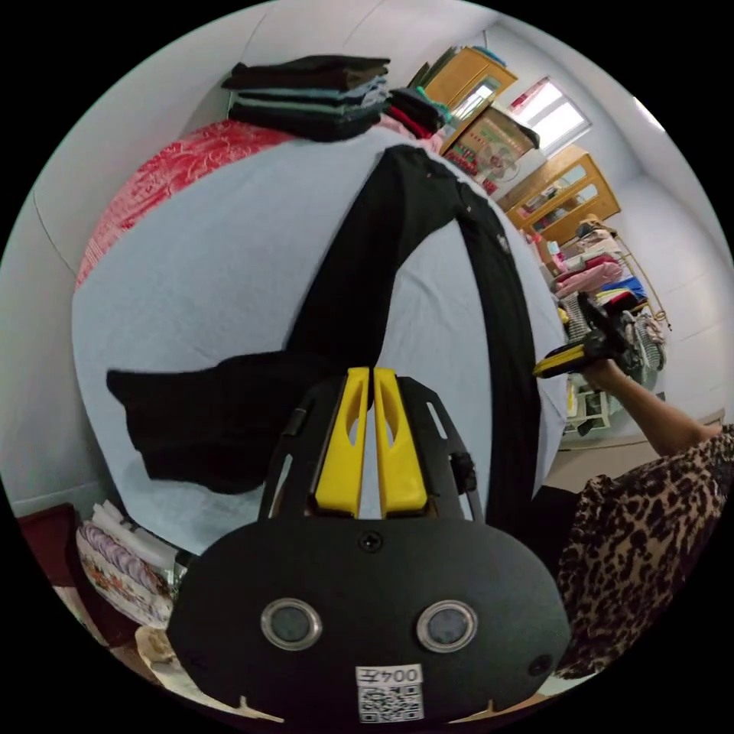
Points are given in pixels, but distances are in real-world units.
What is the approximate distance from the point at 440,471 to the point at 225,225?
31.2 cm

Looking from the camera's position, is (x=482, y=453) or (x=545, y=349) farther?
(x=545, y=349)

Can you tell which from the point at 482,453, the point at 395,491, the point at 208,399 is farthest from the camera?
the point at 482,453

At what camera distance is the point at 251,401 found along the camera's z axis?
0.524ft

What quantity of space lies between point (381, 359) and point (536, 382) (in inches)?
14.35

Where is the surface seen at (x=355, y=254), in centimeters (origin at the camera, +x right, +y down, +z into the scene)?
(-1.8, -15.1, 24.8)

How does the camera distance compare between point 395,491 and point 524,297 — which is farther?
point 524,297

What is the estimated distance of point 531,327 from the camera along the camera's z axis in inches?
16.38

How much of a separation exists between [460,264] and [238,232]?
0.357 metres

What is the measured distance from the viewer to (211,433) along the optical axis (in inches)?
5.49

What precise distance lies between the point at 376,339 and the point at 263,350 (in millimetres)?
116

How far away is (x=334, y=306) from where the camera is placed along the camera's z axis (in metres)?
0.218

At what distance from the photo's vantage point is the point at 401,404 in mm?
96

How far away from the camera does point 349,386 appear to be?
108 mm

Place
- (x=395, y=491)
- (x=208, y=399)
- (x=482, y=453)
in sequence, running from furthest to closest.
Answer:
(x=482, y=453), (x=208, y=399), (x=395, y=491)

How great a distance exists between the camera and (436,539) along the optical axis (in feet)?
0.147

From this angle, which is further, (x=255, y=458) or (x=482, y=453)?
(x=482, y=453)

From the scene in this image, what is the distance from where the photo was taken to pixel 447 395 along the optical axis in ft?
0.838

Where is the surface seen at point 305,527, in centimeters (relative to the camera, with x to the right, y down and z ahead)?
(-1.7, 4.1, 4.8)

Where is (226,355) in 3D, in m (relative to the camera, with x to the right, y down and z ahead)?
(-0.125, -0.016, 0.164)

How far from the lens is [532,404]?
13.47 inches

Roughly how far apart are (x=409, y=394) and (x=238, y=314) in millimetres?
173

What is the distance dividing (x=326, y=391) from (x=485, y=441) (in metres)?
0.264
